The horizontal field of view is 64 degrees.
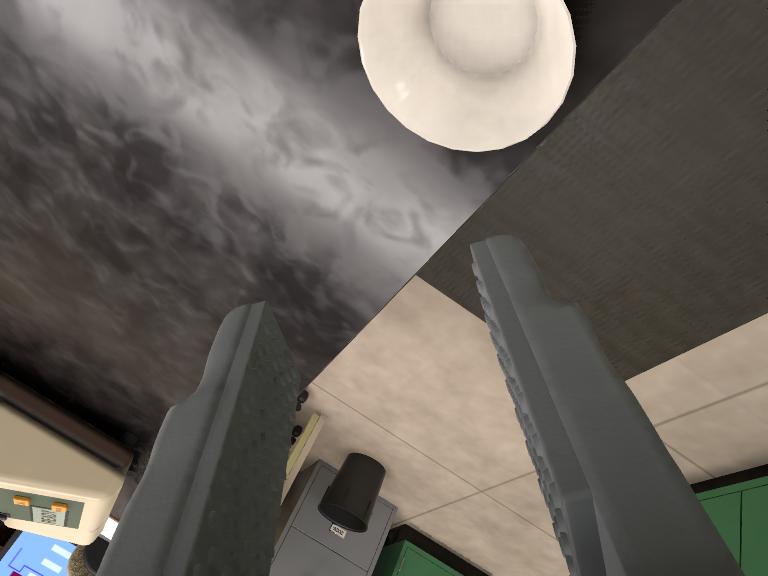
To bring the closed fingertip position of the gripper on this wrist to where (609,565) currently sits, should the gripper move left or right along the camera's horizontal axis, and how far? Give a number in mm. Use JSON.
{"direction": "right", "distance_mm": 26}

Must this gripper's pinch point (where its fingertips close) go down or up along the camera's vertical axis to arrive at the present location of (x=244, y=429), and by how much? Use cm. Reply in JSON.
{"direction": "down", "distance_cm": 2.3}

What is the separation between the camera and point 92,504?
756 millimetres

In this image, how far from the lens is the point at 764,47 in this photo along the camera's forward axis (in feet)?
3.426

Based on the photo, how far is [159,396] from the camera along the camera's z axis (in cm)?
67.9

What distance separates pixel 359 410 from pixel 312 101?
7.483 feet

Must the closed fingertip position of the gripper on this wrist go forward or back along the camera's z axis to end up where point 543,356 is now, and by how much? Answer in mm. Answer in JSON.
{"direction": "back", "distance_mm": 58}

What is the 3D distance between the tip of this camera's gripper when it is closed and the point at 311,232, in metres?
0.245

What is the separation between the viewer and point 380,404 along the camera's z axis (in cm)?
241.2

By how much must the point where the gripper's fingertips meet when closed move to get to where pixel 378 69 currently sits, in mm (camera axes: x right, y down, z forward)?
(-1, -90, 106)

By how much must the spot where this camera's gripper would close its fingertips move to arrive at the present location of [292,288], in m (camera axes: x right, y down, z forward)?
(-0.064, 0.000, 0.289)

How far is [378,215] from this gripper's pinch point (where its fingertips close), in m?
0.210

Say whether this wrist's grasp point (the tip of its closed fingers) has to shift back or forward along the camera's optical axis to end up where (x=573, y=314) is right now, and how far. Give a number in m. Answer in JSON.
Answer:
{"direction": "back", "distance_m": 0.051}

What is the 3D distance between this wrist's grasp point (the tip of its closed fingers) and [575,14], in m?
0.157

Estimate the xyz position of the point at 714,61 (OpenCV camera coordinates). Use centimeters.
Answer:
(58.6, -40.1, 108.9)

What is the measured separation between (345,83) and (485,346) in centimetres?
166.8

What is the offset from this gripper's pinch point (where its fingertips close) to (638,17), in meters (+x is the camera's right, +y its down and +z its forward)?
(0.095, -0.101, 0.081)

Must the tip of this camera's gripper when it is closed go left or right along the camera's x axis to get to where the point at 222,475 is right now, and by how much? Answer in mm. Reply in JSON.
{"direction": "left", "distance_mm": 23}

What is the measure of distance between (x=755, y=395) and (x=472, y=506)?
4.726 feet

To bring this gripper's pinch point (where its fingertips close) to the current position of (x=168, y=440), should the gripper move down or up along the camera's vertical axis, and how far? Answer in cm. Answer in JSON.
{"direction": "down", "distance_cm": 2.4}
